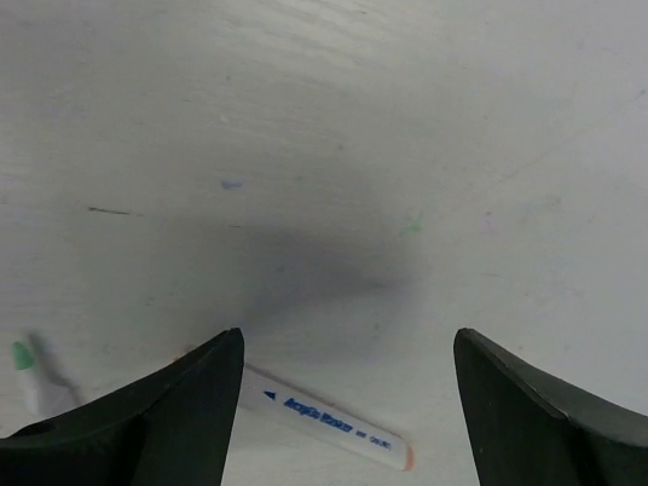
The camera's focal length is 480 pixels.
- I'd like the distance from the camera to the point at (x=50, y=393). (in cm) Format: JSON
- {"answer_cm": 14.6}
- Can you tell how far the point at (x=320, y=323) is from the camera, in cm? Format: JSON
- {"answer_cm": 16.5}
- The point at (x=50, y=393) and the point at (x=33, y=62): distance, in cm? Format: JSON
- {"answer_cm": 9.4}
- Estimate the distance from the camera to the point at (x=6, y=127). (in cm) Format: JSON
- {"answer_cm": 11.6}
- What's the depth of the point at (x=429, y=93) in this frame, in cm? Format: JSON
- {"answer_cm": 14.3}
